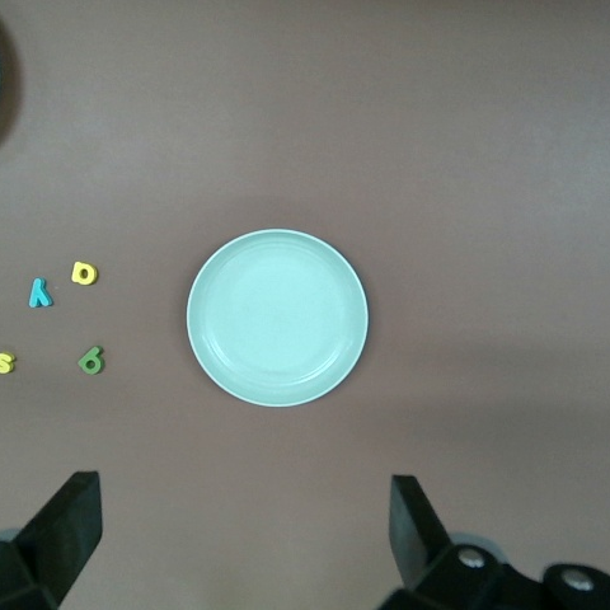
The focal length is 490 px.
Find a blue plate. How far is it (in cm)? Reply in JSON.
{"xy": [277, 301], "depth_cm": 55.7}
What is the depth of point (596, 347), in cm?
55.5
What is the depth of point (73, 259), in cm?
56.5
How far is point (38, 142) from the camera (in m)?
0.546
